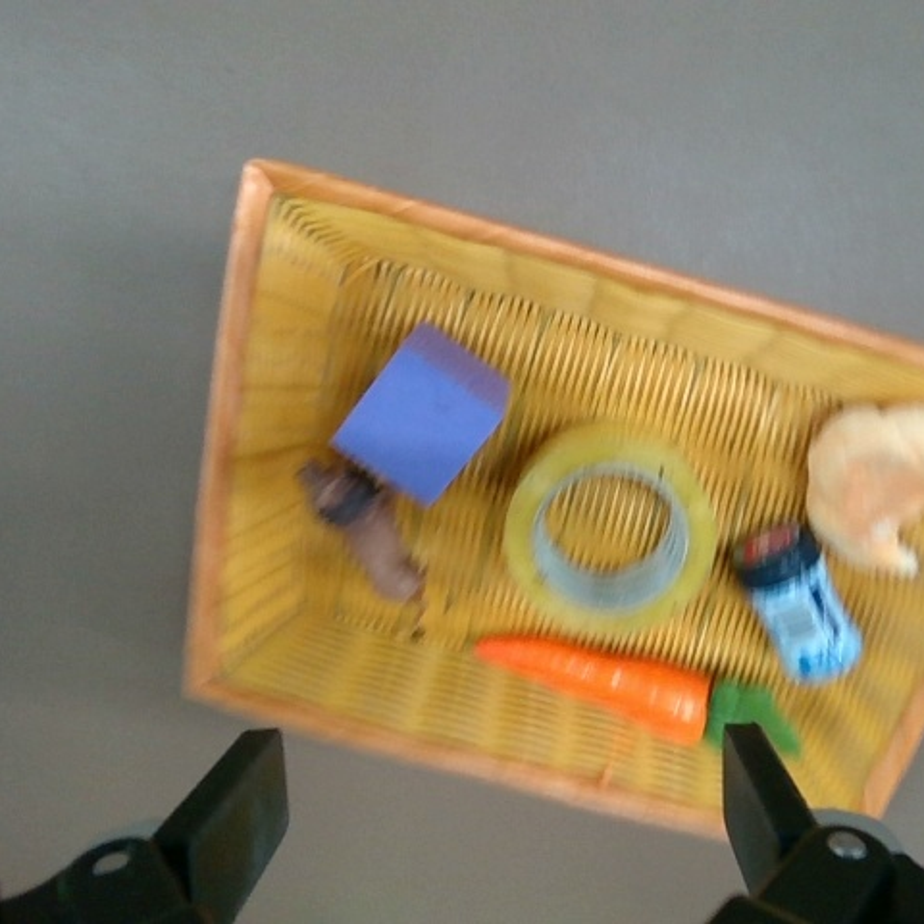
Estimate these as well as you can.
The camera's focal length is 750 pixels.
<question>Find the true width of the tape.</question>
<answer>~11.0 cm</answer>
